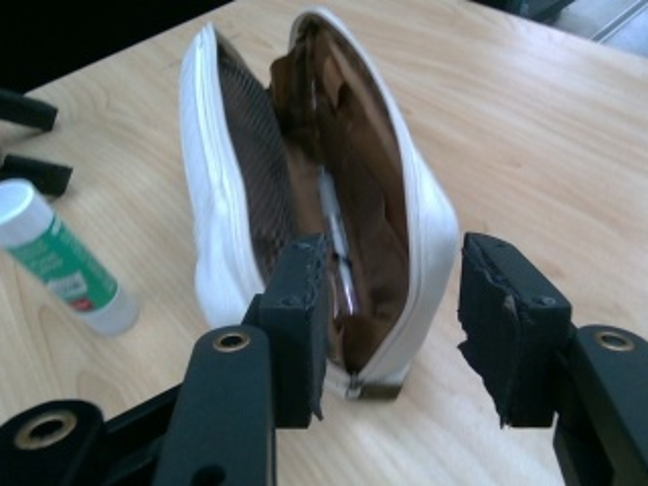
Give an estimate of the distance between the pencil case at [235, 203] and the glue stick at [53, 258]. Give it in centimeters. 10.0 cm
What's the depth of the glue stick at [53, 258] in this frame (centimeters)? 20.5 cm
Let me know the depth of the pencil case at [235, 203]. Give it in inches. 6.4 in
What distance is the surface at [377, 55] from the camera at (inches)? 16.0 in
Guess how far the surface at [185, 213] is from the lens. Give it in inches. 12.2 in
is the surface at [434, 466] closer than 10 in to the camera yes
